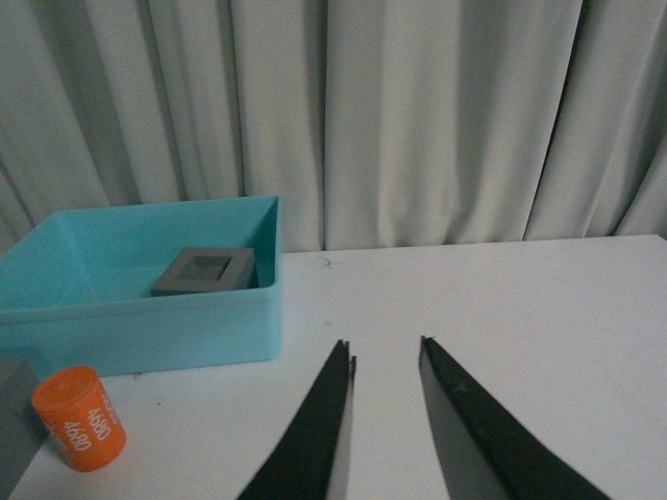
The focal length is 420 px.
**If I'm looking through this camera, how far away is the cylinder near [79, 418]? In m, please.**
0.318 metres from the camera.

